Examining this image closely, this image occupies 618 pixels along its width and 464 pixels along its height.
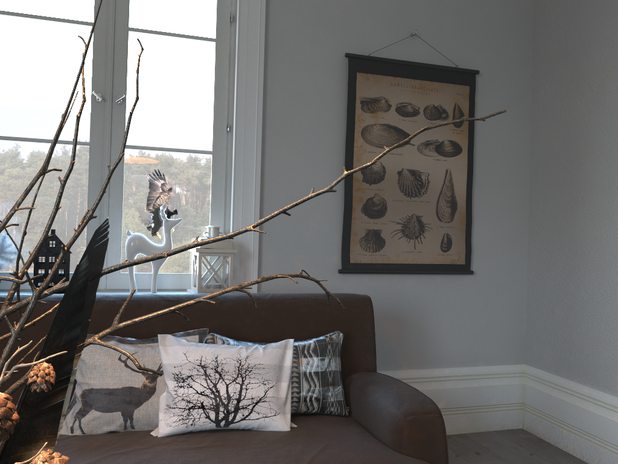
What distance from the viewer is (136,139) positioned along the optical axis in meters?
2.54

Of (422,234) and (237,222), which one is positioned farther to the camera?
(422,234)

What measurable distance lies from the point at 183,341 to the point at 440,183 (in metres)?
1.74

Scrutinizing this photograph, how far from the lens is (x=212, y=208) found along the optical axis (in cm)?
264

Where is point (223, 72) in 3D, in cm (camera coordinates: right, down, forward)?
(-42, -77, 266)

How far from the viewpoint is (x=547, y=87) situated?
9.86ft

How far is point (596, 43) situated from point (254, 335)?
221 centimetres

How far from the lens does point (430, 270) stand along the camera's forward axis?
289 cm

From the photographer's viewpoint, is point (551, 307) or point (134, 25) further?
point (551, 307)

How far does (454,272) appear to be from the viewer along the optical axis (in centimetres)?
293

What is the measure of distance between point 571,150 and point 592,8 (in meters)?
0.71

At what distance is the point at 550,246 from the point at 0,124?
2.81m

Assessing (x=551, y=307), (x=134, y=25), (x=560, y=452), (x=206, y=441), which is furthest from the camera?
(x=551, y=307)

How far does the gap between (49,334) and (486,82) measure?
9.85 ft

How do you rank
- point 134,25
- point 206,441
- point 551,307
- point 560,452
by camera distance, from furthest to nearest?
1. point 551,307
2. point 560,452
3. point 134,25
4. point 206,441

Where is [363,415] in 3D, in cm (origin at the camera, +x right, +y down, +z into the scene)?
(19, 65, 186)

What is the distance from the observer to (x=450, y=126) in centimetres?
293

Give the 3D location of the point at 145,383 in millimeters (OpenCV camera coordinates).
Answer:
(-510, 484, 1673)

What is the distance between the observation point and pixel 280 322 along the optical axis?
206 centimetres

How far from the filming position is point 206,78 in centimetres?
264

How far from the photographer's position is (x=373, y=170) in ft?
9.18

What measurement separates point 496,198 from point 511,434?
1.31 metres

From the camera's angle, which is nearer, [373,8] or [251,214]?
[251,214]
